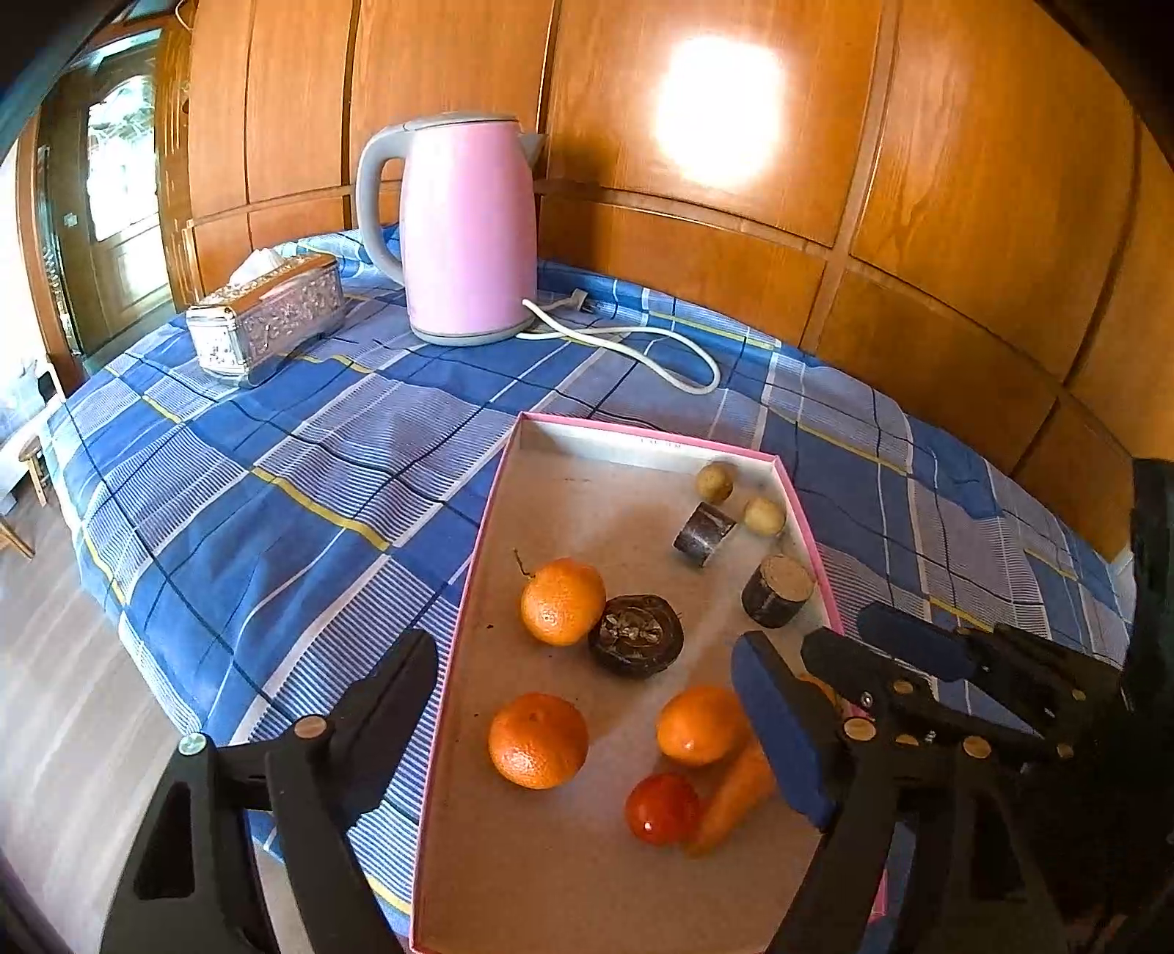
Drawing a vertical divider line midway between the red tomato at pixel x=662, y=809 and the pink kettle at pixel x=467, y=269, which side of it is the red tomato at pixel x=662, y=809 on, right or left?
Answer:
right
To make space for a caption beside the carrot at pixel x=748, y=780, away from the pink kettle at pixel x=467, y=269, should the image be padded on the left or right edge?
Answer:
right
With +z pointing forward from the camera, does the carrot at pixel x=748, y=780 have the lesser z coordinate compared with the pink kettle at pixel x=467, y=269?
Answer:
yes
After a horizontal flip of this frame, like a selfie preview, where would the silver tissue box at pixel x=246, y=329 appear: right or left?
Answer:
right
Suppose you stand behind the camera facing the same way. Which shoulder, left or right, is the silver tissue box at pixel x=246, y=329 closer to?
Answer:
left
